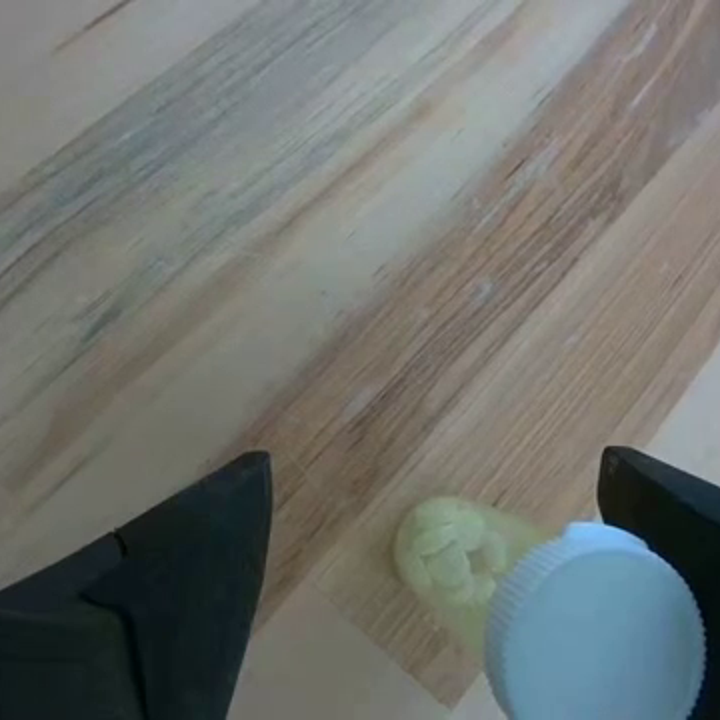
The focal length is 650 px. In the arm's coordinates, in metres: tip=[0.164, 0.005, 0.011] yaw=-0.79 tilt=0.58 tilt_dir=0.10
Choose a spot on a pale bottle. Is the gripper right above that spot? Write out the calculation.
Pale bottle: pixel (597, 615)
Spot straight below the gripper: (382, 470)
Offset right in the image ~ -0.003 m
Offset up in the image ~ -0.011 m
Image right, in the arm's axes = (cos(yaw), sin(yaw)) = (cos(-0.79), sin(-0.79)) = (0.704, -0.710)
Image up, in the arm's axes = (-sin(yaw), cos(yaw)) = (0.710, 0.704)
Move = offset right * image right + offset up * image up = -0.003 * (0.704, -0.710) + (-0.011) * (0.710, 0.704) = (-0.010, -0.006) m
Goal = tip + move = (0.164, 0.005) + (-0.010, -0.006) = (0.154, -0.001) m
Distance to move = sqrt((-0.010)**2 + (-0.006)**2) = 0.012 m
Lined up (within 0.02 m)? 0.012 < 0.02, so yes
